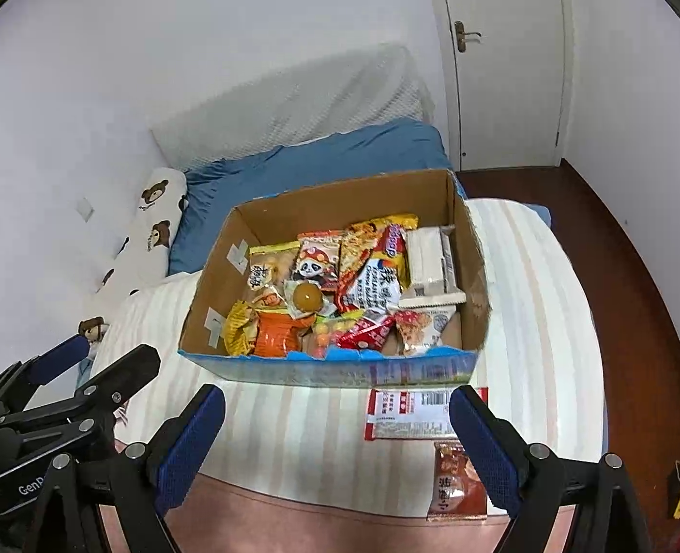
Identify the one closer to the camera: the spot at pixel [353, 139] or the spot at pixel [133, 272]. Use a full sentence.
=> In the comparison between the spot at pixel [353, 139] and the spot at pixel [133, 272], the closer to the camera is the spot at pixel [133, 272].
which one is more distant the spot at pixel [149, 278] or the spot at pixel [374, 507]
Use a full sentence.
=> Ranking the spot at pixel [149, 278] and the spot at pixel [374, 507] by depth, the farther comes out as the spot at pixel [149, 278].
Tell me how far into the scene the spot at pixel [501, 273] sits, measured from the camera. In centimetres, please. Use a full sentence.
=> From the viewpoint of this photo, the spot at pixel [501, 273] is 35.3 cm away.
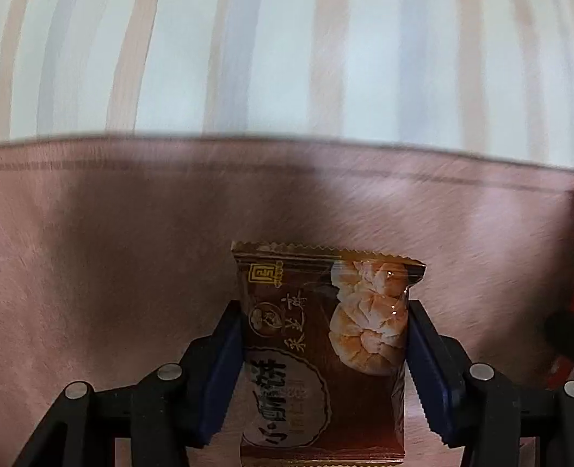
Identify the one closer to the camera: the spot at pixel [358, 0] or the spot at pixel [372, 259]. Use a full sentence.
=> In the comparison between the spot at pixel [358, 0] and the spot at pixel [372, 259], the closer to the camera is the spot at pixel [372, 259].
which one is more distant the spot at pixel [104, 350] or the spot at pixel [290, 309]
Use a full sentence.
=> Ranking the spot at pixel [104, 350] and the spot at pixel [290, 309] by depth, the farther comes out as the spot at pixel [104, 350].
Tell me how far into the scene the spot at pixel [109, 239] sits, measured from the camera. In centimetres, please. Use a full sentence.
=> From the viewpoint of this photo, the spot at pixel [109, 239] is 14.7 cm away.
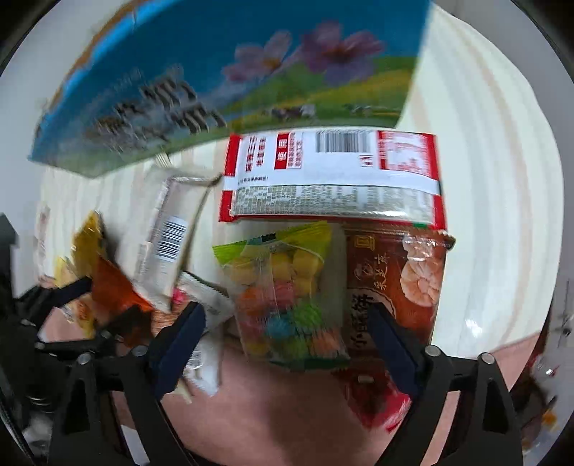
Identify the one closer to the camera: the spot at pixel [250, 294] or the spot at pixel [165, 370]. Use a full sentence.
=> In the comparison between the spot at pixel [250, 294] and the spot at pixel [165, 370], the closer to the camera is the spot at pixel [165, 370].
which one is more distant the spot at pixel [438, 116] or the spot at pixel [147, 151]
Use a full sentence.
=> Ranking the spot at pixel [438, 116] and the spot at pixel [147, 151] by depth, the farther comes out as the spot at pixel [147, 151].
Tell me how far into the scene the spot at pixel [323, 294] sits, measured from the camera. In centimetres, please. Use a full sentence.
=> From the viewpoint of this photo, the spot at pixel [323, 294] is 12.1 cm away.
